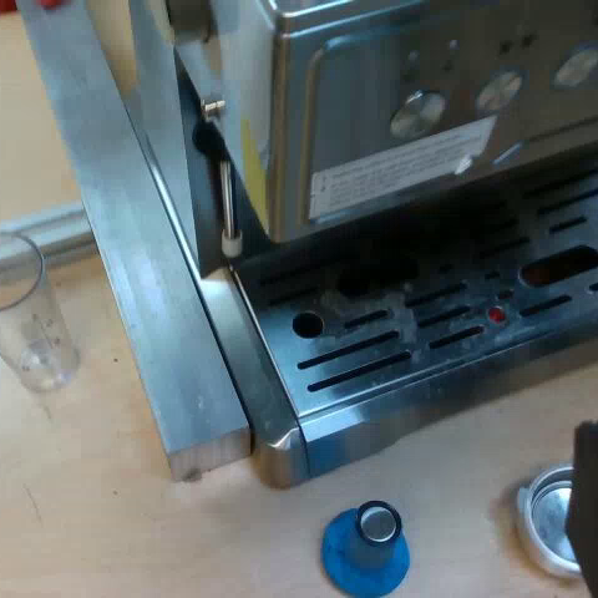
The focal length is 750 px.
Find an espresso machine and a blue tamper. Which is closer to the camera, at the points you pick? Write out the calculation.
Espresso machine: at (440, 112), depth ~ 25.1 cm
Blue tamper: at (366, 547), depth ~ 39.0 cm
Comparison: 25.1 < 39.0
Answer: espresso machine
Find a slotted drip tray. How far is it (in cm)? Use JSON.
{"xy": [427, 336], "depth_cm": 45.7}
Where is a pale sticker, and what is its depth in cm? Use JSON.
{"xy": [403, 168], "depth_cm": 27.1}
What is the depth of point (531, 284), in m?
0.477
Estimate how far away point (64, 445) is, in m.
0.487
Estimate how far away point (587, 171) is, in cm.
51.7
